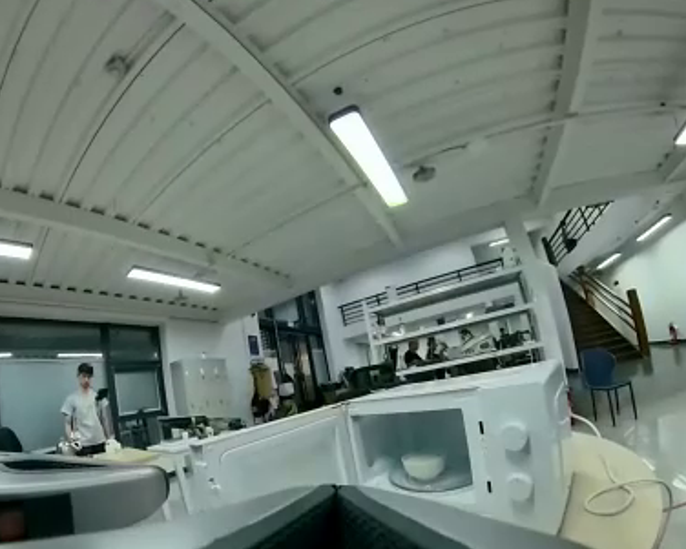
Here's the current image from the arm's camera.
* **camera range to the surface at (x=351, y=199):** 3011 mm.
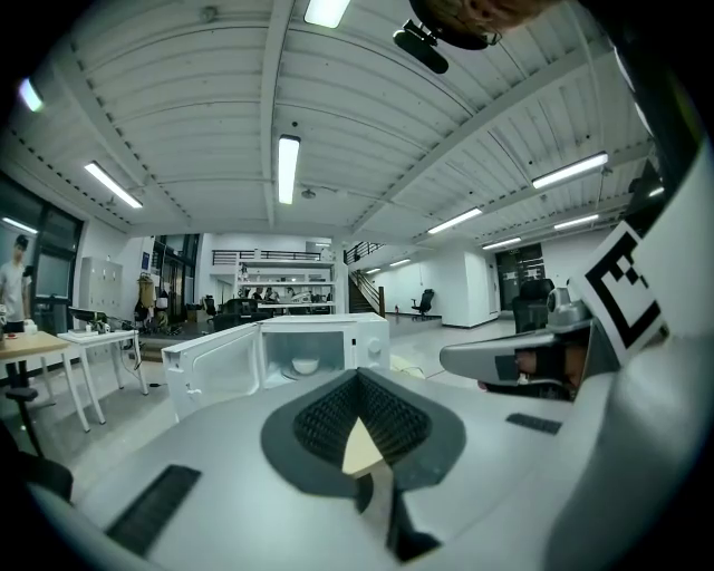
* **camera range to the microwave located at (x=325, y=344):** 765 mm.
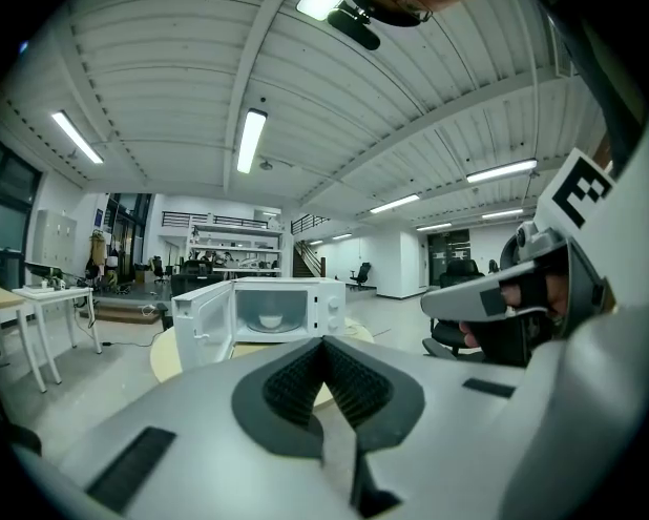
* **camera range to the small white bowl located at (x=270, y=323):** 622 mm.
